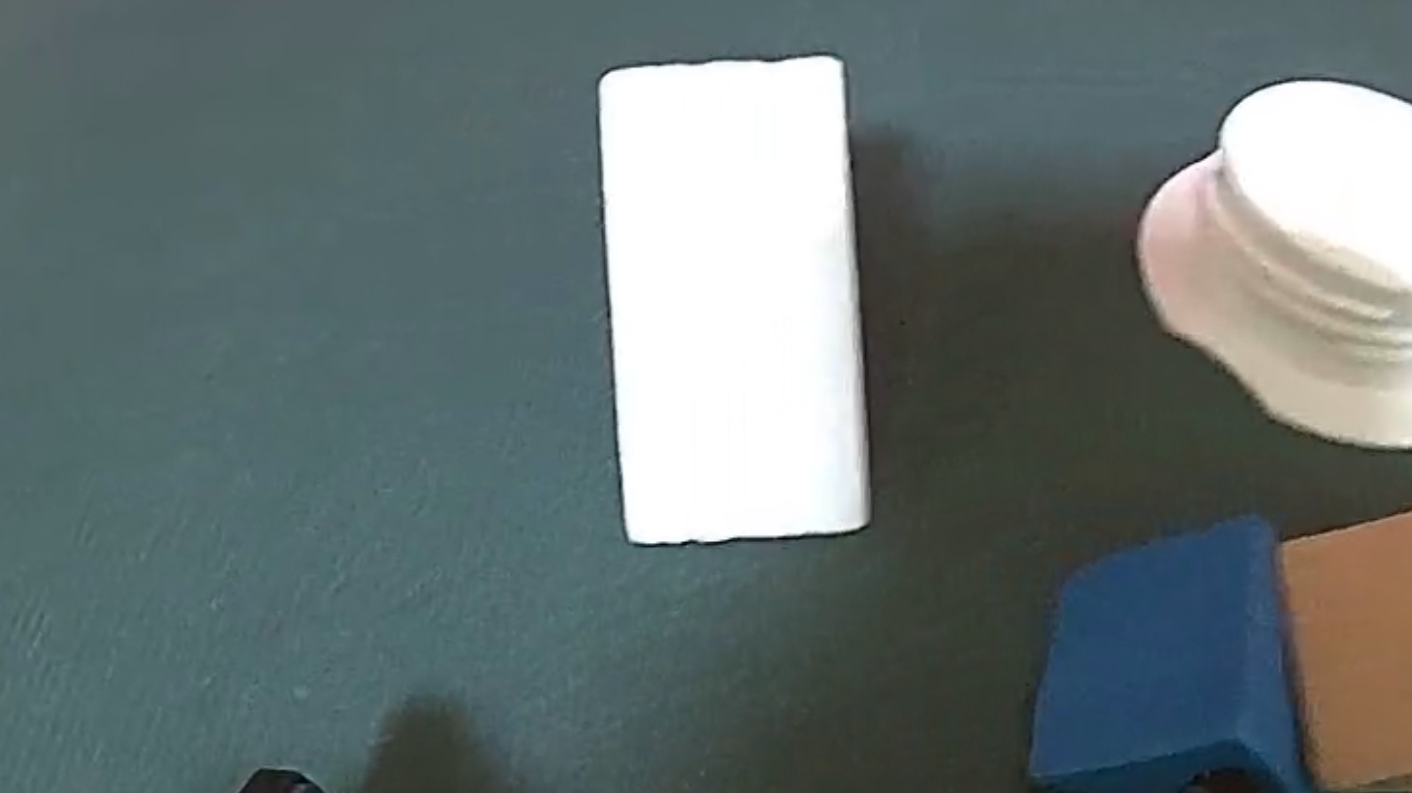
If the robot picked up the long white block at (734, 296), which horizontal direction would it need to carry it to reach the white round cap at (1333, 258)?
right
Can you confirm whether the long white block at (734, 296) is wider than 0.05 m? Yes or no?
no
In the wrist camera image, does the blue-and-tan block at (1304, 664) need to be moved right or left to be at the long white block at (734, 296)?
left
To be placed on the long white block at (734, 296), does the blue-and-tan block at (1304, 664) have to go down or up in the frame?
up
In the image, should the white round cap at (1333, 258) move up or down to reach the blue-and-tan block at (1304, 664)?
down
